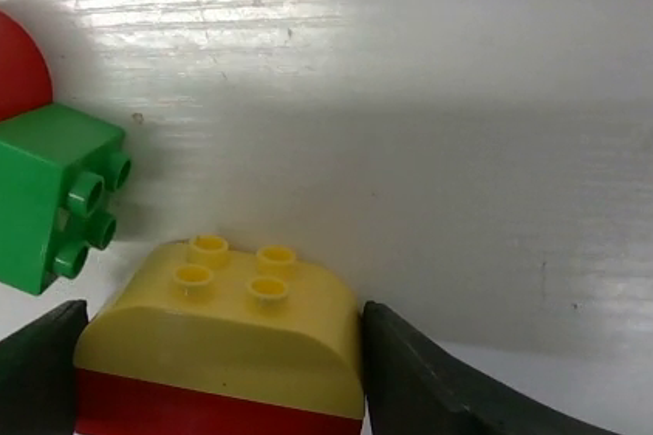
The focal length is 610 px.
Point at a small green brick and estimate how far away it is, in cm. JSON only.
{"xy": [50, 166], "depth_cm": 11.4}
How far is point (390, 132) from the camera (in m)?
0.131
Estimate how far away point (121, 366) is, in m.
0.125
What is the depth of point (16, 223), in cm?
12.0
